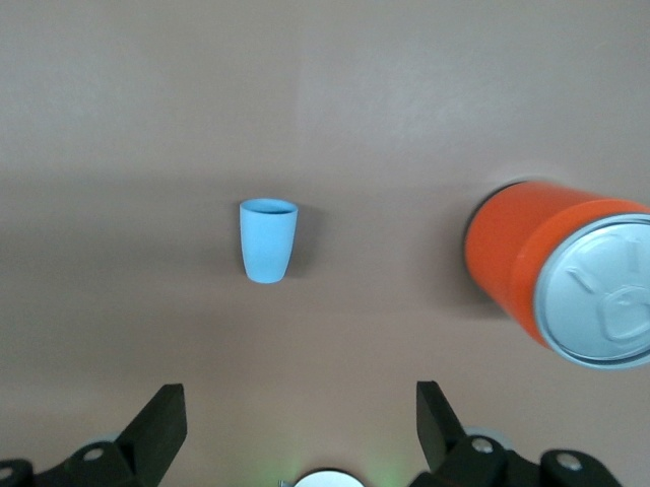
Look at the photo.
Q1. Which way in the image should the light-blue cup be dragged so it ends up nearer the grey pull-tab lid, right or left?
A1. Right

Q2. If the image were spun half a turn in its own plane, would the light-blue cup lie to the right or left of the grey pull-tab lid?
A2. Right

